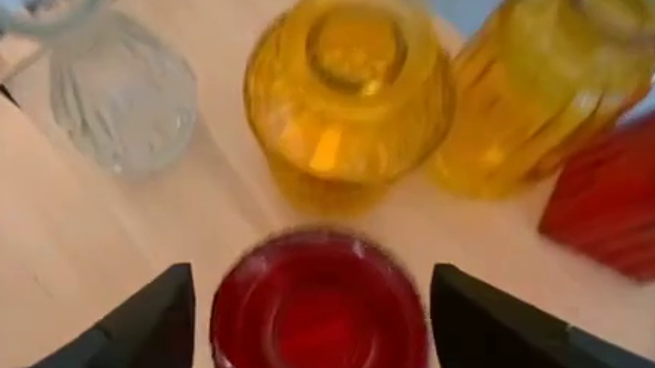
lateral offset of the yellow vase located at (556, 69) from the gripper fingers?
78mm to the right.
Give the lateral move that would center the gripper on the red vase located at (645, 210).
121mm to the right.
How far does the hand need to go straight ahead to be even with the red vase located at (645, 210)?
60mm.
